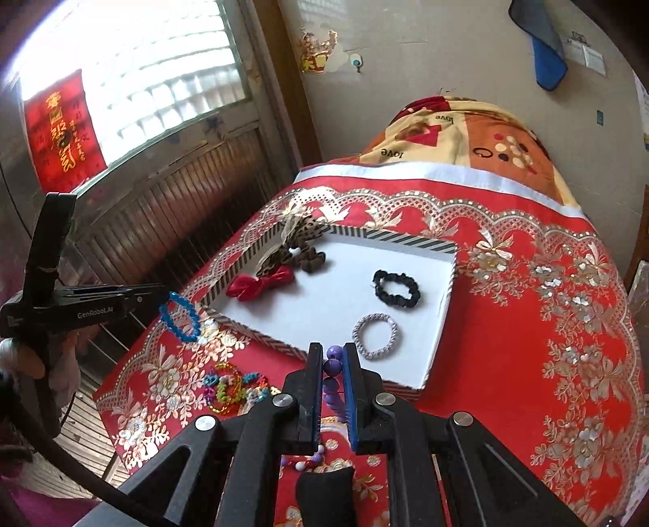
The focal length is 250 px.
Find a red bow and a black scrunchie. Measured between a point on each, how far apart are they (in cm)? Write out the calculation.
Red bow: at (244, 288), depth: about 36.5 cm
Black scrunchie: at (388, 277), depth: about 34.5 cm
Offset across the image: about 21.2 cm
Depth offset = 36.5 - 34.5 = 2.0 cm
Distance = sqrt(offset across the image^2 + depth offset^2) = sqrt(21.2^2 + 2.0^2) = 21.3 cm
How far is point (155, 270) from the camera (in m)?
0.502
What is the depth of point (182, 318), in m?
0.391
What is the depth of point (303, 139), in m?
0.795
